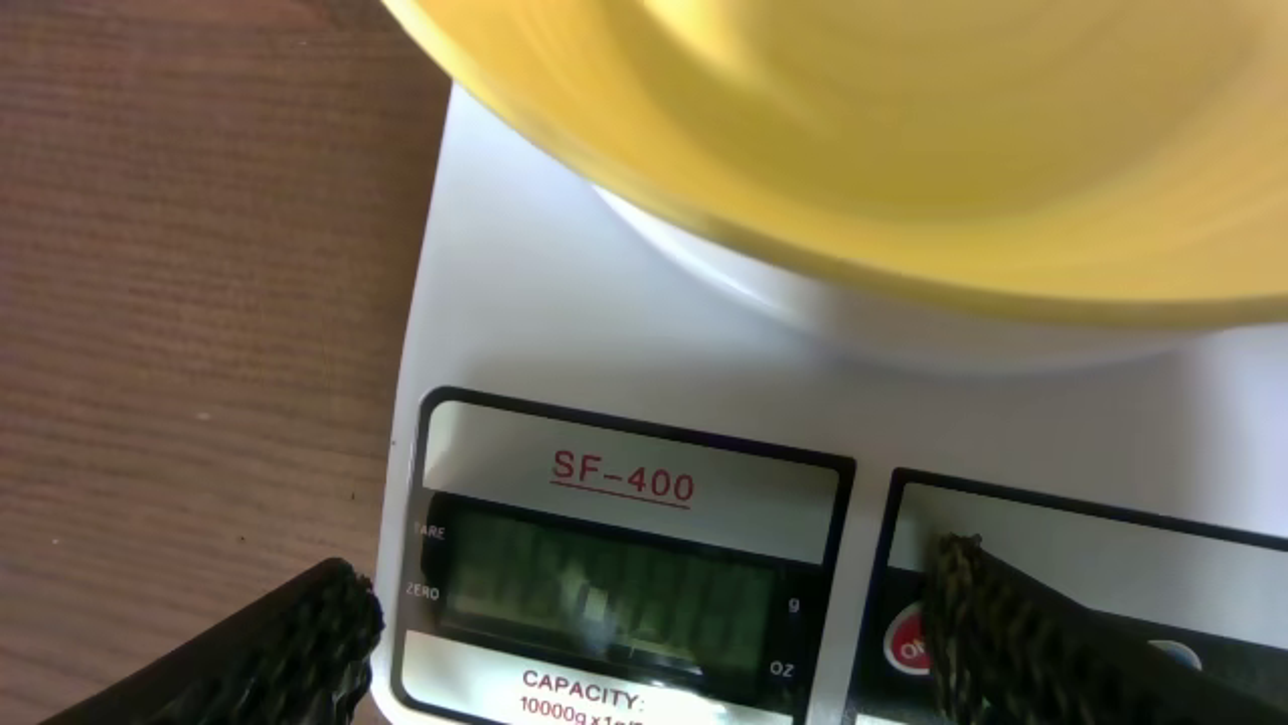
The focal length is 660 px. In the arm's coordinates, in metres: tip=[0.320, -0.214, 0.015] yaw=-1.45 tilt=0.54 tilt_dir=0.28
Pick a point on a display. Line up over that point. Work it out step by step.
Display: at (604, 585)
Spot straight below the gripper: (647, 583)
Offset right in the picture: about -0.007 m
Offset up in the picture: about -0.001 m
Picture right, in the arm's axes = (cos(yaw), sin(yaw)) = (cos(-1.45), sin(-1.45)) = (0.121, -0.993)
Picture up, in the arm's axes = (-sin(yaw), cos(yaw)) = (0.993, 0.121)
Move = offset right * picture right + offset up * picture up = -0.007 * (0.121, -0.993) + (-0.001) * (0.993, 0.121) = (-0.002, 0.007) m
Goal = tip + move = (0.320, -0.214) + (-0.002, 0.007) = (0.318, -0.207) m
Distance to move = sqrt((-0.002)^2 + 0.007^2) = 0.007 m
Already lined up (within 0.02 m)? 0.007 < 0.02, so yes
